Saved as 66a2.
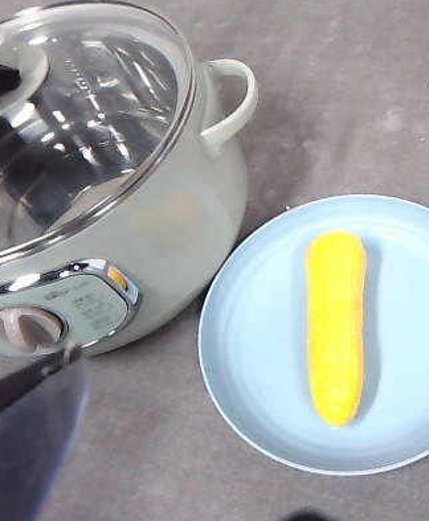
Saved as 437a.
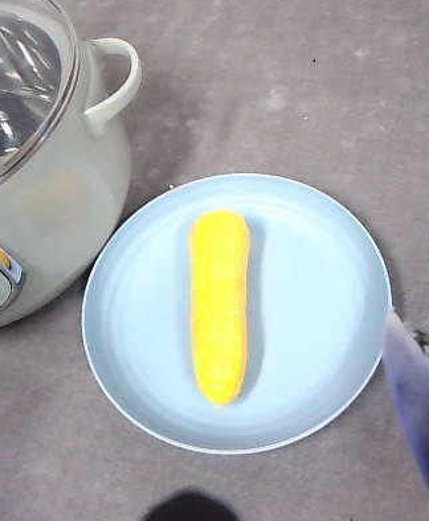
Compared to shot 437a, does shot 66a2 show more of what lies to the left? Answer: Yes
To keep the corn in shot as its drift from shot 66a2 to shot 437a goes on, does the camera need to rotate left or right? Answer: Left
